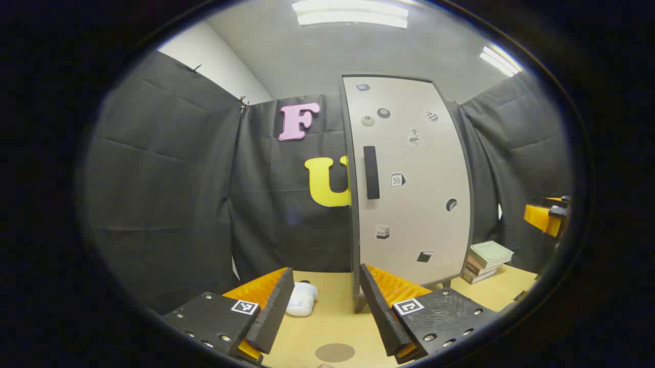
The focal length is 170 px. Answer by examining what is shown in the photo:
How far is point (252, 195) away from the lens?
111.0 centimetres

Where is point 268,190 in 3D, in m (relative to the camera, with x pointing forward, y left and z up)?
(1.117, 0.416, -0.032)

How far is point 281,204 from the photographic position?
110.1 cm

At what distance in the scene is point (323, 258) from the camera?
1041 millimetres

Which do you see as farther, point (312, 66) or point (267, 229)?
point (312, 66)

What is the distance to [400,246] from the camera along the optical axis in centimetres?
41.9

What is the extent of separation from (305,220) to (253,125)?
0.987 m

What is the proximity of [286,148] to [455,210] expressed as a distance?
3.680 ft

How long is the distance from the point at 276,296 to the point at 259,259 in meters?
1.210

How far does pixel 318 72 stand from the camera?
202.0 cm

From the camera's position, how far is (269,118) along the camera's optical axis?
1.223 m

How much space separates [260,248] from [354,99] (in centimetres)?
119.3

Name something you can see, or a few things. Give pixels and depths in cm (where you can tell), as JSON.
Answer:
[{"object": "dark handle", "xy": [371, 172], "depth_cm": 44.2}, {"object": "round brown coaster", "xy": [335, 352]}, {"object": "table", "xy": [332, 317]}, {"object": "tall pale cabinet", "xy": [409, 184], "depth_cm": 44.3}]

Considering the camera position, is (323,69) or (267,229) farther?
(323,69)

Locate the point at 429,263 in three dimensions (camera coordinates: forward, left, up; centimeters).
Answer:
(39.6, -33.2, -28.2)

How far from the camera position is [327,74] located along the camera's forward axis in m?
2.052

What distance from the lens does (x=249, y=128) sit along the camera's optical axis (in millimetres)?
1213

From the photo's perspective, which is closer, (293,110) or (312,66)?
(293,110)
